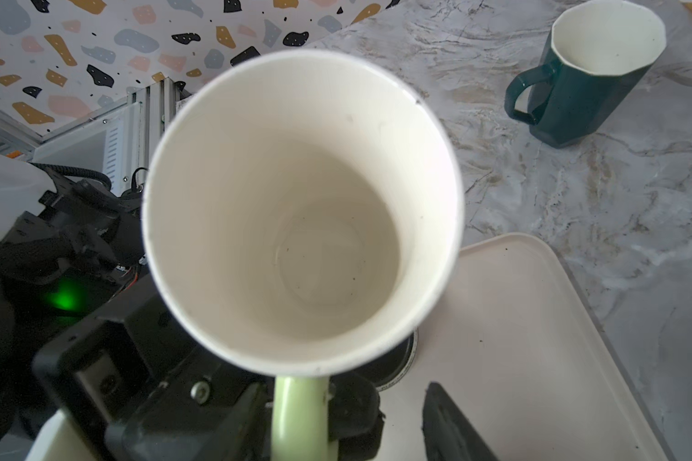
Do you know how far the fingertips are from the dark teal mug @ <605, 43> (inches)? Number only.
15.1
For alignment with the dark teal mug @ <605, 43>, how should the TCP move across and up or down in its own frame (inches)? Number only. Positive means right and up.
[9.9, 3.9]
